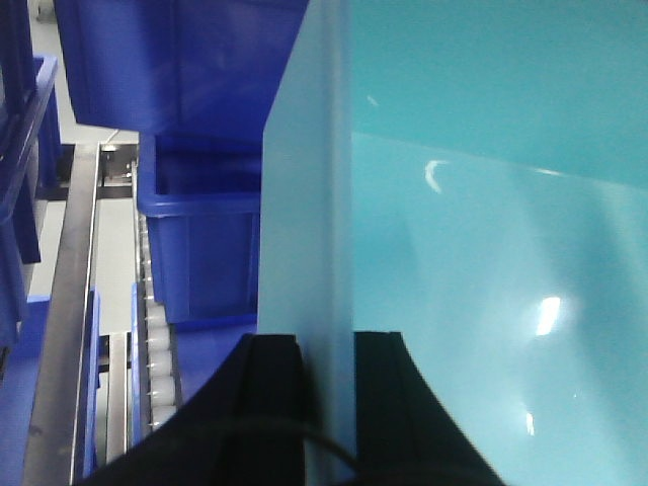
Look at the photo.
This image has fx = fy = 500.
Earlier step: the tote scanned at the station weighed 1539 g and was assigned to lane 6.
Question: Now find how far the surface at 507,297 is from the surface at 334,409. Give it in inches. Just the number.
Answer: 6.7

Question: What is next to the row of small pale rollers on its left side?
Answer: A shiny metal rail runs alongside the rollers on their left.

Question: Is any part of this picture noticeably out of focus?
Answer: Yes, the dark shape at the bottom edge is blurry.

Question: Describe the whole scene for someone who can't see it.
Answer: A smooth, light teal container fills the right side of the view, with its rounded edge running down the middle. To the left are dark blue plastic bins, along with metal rails and a row of small pale rollers. A black shape with slanted sides, likely part of the gripper, sits at the bottom.

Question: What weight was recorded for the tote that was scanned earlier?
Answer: The tote's recorded weight was 1539 g.

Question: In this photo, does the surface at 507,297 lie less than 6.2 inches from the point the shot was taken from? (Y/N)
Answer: N

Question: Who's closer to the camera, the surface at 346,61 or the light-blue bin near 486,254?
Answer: surface at 346,61

